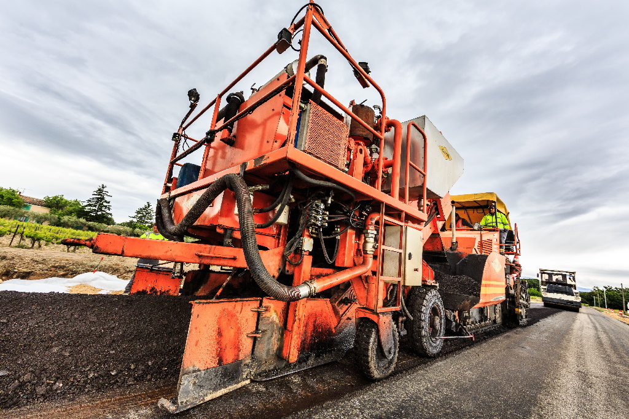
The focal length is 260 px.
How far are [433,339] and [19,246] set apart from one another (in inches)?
783

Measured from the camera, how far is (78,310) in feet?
9.75

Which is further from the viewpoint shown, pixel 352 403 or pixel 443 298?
pixel 443 298

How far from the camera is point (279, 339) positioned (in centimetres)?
258

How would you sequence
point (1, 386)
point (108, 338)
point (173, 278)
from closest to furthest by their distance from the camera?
point (1, 386) < point (108, 338) < point (173, 278)

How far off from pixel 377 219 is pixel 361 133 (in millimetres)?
1077

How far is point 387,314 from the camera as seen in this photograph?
3115 millimetres

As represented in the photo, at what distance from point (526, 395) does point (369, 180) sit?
9.86 ft

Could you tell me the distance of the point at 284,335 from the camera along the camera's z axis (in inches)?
103

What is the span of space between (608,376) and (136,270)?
7679 millimetres

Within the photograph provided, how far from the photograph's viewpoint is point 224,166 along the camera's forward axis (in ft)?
10.5

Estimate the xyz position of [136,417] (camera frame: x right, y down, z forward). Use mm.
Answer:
(-1229, 1437, 1822)

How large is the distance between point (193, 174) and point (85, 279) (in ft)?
16.7

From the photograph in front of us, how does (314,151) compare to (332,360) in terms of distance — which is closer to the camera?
(314,151)

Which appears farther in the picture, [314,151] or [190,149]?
[190,149]

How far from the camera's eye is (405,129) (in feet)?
13.5

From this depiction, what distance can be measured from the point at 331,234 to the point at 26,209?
6674 centimetres

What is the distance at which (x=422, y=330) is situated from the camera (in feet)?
12.3

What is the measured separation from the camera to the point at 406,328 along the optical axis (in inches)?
155

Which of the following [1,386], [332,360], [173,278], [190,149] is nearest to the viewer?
[1,386]

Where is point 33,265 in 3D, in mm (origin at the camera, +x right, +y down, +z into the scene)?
(-9491, 1877, 8906)

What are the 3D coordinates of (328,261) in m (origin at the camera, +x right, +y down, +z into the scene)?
(0.16, 0.59, 3.01)

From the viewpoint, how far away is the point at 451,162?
466 cm
